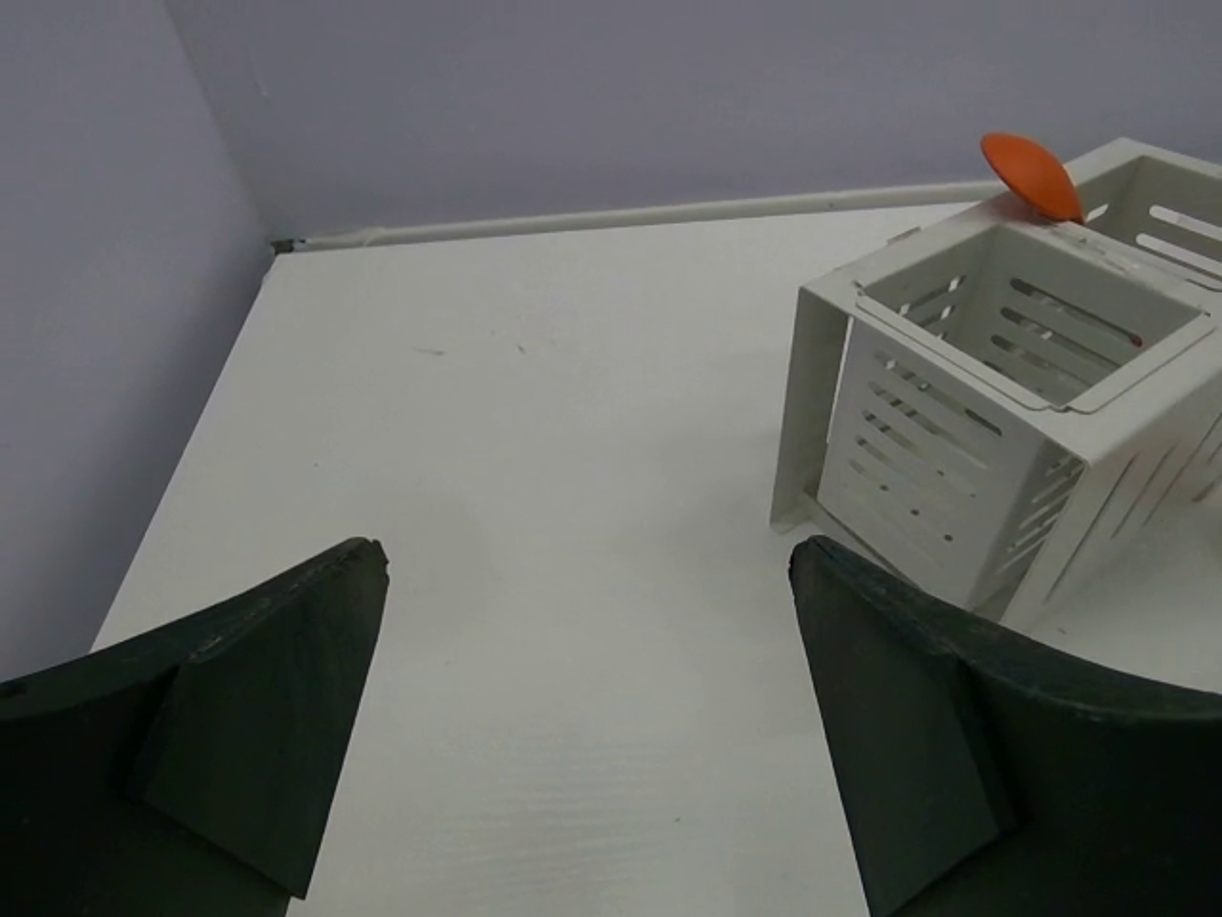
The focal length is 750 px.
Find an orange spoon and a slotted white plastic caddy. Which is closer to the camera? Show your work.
Orange spoon: at (1033, 172), depth ≈ 25.6 cm
Slotted white plastic caddy: at (1003, 400), depth ≈ 20.8 cm
Compare the depths: 20.8 < 25.6
Closer to the camera: slotted white plastic caddy
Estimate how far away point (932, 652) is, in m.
0.087
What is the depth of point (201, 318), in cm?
48.9
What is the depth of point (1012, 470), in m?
0.222
